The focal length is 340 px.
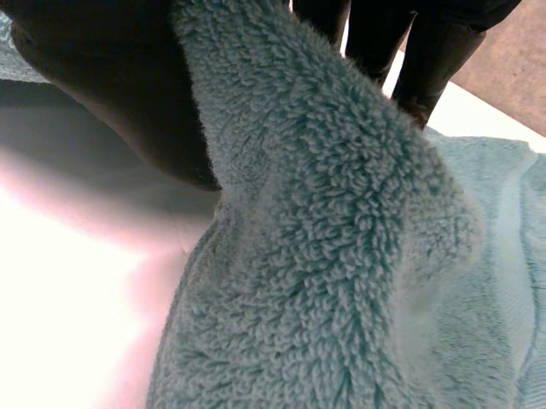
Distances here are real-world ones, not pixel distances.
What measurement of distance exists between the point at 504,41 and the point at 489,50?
2.4cm

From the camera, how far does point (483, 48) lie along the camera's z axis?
56.6cm

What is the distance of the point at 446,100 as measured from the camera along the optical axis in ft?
1.828

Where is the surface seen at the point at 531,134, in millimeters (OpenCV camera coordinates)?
(423, -109, 538)

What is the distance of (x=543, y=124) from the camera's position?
0.535 m

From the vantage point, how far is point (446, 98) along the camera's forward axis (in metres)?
0.562

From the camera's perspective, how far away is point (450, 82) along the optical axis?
612 millimetres

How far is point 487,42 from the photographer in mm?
558

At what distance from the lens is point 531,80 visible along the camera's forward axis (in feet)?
1.740

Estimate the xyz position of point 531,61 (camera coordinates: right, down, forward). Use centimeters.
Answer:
(41.3, -22.1, 52.5)

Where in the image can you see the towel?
(324, 256)

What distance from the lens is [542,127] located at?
53.7 centimetres
